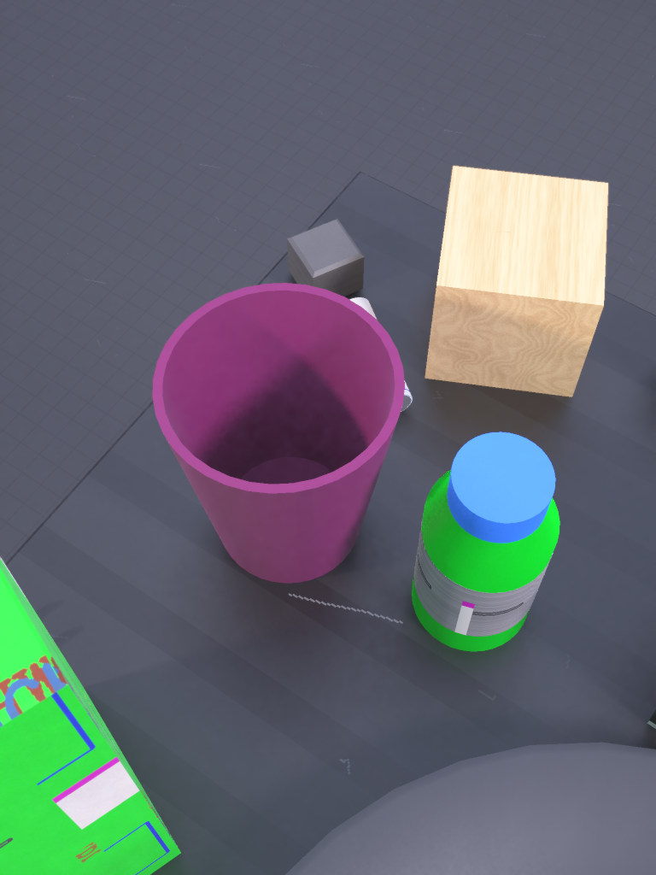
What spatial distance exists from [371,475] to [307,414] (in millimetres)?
66

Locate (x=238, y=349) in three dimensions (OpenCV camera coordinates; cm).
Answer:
(-3.0, -2.9, 36.0)

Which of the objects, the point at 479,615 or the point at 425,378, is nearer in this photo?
the point at 479,615

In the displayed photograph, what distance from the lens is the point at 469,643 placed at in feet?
1.21

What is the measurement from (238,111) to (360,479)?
1359mm

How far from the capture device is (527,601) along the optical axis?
35.1cm

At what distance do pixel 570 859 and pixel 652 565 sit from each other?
0.11m

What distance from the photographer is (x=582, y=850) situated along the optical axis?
0.33 m

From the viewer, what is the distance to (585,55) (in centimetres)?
164.1

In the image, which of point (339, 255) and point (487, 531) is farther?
point (339, 255)

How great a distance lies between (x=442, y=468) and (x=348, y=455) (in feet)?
0.14

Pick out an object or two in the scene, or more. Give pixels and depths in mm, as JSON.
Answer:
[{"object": "bottle", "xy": [485, 542], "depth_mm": 316}, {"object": "cup", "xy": [281, 421], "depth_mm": 395}]

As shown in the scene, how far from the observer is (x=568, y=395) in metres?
0.43

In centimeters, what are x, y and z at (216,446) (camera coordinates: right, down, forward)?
(-3.9, 0.3, 38.1)

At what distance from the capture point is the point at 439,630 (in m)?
0.37

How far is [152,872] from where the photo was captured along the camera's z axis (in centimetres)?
33.9

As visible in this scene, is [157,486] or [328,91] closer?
[157,486]

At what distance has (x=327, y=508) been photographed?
1.074 feet
